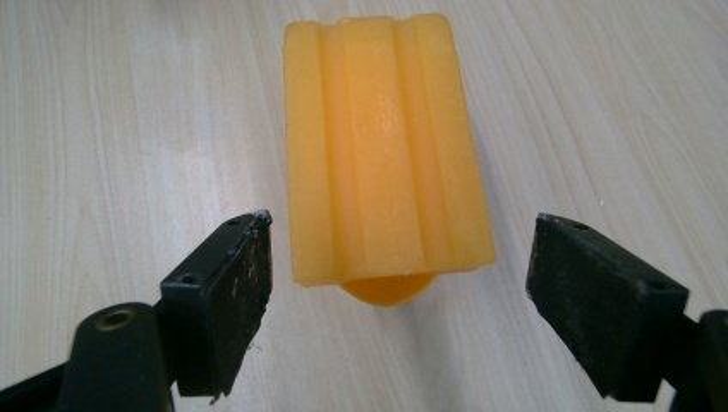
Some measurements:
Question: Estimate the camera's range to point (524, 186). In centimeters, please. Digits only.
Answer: 22.5

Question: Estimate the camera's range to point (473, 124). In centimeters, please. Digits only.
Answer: 23.5

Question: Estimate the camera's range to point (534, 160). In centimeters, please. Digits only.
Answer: 22.9

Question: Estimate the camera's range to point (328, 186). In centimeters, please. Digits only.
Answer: 13.3

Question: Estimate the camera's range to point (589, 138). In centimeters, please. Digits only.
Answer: 23.4

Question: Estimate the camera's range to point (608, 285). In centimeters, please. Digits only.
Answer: 7.1

